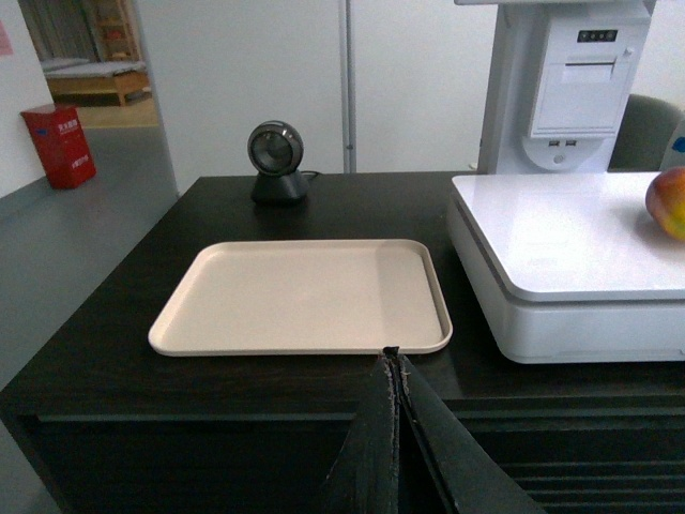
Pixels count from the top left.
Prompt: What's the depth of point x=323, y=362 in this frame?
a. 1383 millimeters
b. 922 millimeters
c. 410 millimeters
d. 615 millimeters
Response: c. 410 millimeters

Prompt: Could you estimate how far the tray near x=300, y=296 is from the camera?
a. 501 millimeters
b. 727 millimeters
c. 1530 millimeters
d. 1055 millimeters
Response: a. 501 millimeters

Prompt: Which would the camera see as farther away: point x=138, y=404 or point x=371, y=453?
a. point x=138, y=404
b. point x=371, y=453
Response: a. point x=138, y=404

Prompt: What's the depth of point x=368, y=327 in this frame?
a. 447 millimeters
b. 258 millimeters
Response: a. 447 millimeters

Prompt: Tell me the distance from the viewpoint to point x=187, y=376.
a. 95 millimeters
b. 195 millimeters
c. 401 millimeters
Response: c. 401 millimeters

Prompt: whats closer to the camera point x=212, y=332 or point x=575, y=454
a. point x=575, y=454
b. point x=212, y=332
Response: a. point x=575, y=454

